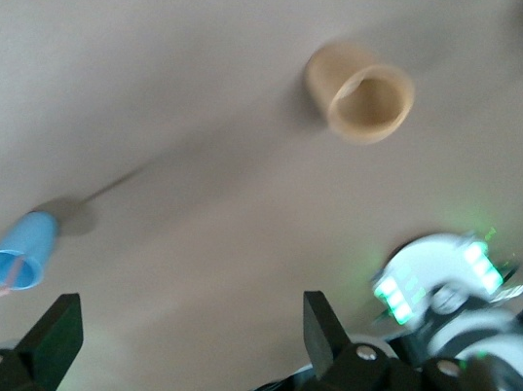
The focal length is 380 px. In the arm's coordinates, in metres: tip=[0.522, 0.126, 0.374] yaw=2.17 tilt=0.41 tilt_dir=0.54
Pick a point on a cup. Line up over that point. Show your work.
Cup: pixel (362, 94)
Where the gripper would land: (214, 59)
Error right in the picture ≈ 0.189 m
Error up in the picture ≈ -0.037 m
Picture right, in the arm's axes = (cos(yaw), sin(yaw)) = (cos(2.17), sin(2.17)) = (-0.564, 0.826)
Picture up, in the arm's axes = (-sin(yaw), cos(yaw)) = (-0.826, -0.564)
Move = error right × picture right + error up × picture up = 0.189 × (-0.564, 0.826) + (-0.037) × (-0.826, -0.564) = (-0.076, 0.177) m
Goal = tip + move = (0.522, 0.126) + (-0.076, 0.177) = (0.446, 0.303) m
Length of the move = √((-0.076)² + 0.177²) = 0.193 m
Lined up already (within 0.02 m)? 0.193 ≥ 0.02, so no
